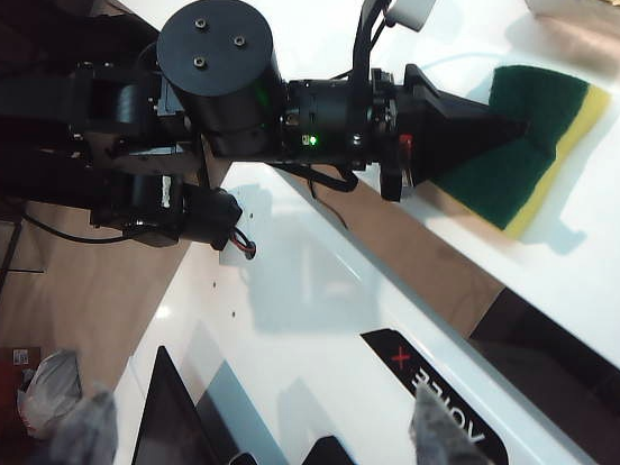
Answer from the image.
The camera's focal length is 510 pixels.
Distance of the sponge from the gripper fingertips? 257 mm
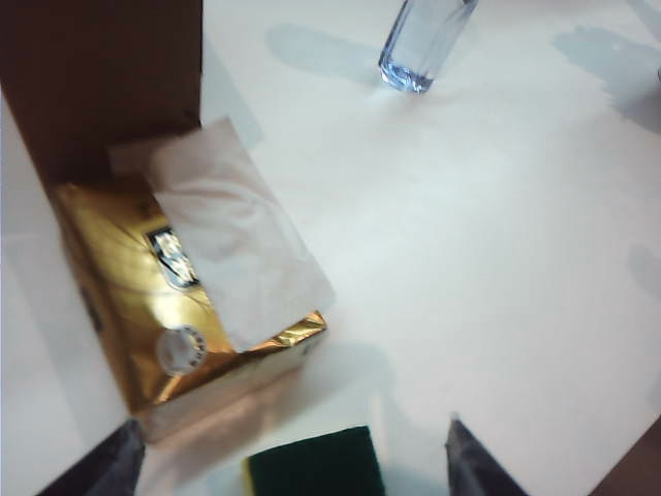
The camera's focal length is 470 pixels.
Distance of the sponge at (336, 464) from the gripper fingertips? 171 mm
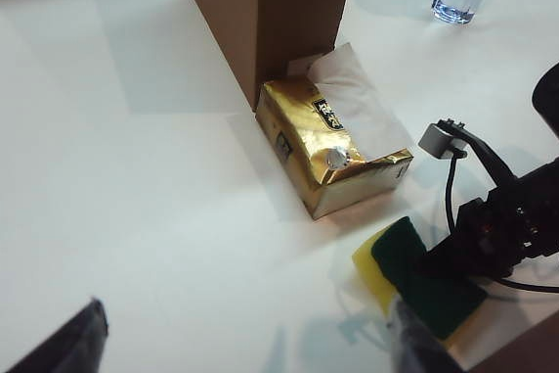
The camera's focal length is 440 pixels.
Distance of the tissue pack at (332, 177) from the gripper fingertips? 292 mm
